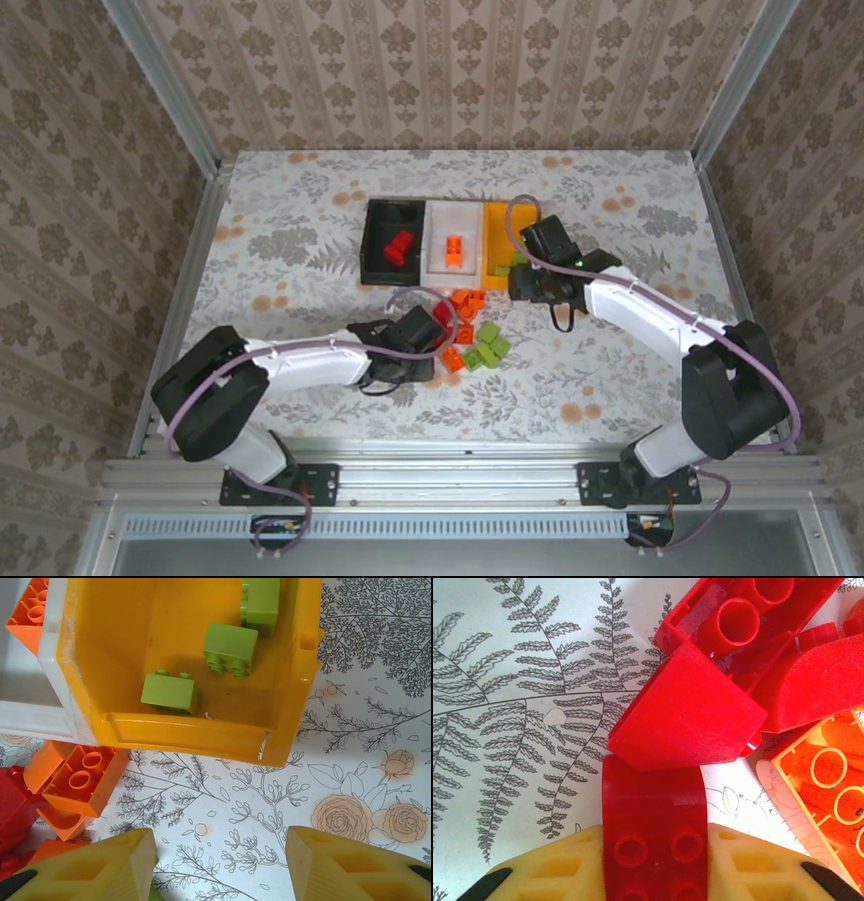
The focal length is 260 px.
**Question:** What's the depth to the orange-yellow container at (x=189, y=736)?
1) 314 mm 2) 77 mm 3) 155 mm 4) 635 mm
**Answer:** 3)

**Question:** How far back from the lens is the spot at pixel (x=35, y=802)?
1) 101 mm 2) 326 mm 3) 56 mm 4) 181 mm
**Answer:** 4)

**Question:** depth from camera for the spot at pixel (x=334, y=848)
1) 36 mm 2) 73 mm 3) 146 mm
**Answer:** 2)

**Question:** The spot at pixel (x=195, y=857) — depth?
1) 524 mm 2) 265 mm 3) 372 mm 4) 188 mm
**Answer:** 4)

